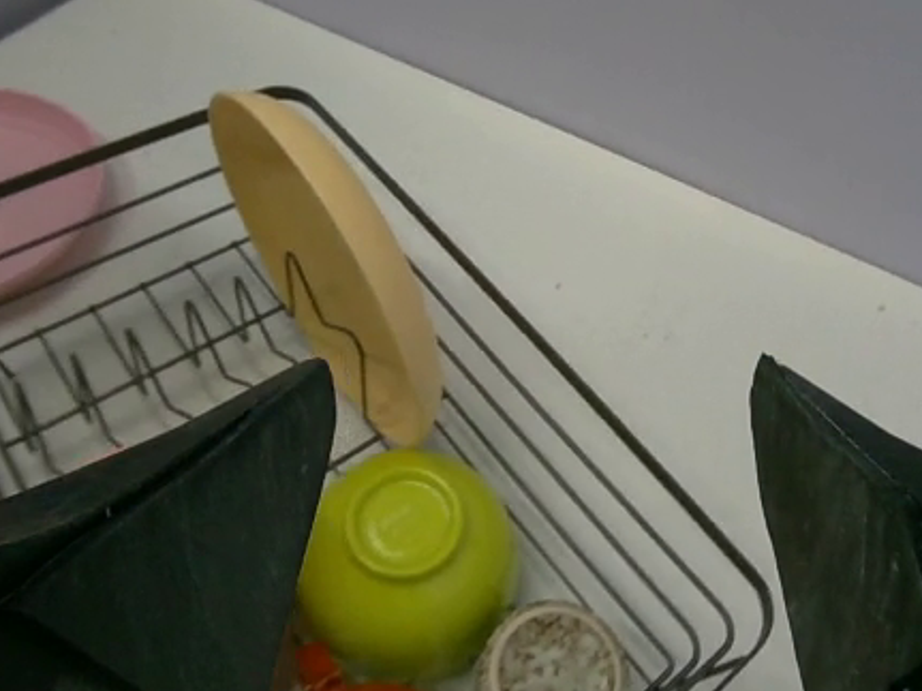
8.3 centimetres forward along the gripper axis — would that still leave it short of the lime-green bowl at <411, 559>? no
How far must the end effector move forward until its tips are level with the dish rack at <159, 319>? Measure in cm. 22.9 centimetres
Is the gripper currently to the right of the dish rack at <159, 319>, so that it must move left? yes
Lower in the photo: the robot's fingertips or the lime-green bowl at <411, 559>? the lime-green bowl at <411, 559>
